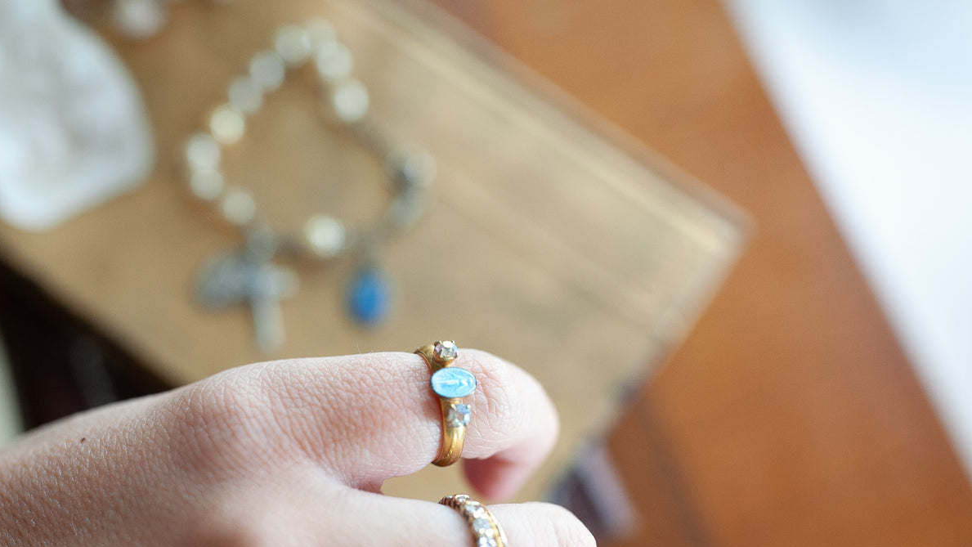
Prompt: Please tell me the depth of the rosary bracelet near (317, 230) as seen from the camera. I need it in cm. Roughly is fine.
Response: approx. 30 centimeters

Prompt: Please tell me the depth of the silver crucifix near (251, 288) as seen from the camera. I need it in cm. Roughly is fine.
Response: approx. 29 centimeters

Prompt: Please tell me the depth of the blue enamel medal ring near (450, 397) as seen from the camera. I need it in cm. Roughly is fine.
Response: approx. 18 centimeters

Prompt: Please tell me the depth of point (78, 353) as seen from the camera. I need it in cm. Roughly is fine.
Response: approx. 33 centimeters

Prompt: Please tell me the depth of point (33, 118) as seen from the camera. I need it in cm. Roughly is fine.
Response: approx. 30 centimeters

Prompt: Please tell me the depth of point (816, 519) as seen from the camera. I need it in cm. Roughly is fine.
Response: approx. 32 centimeters

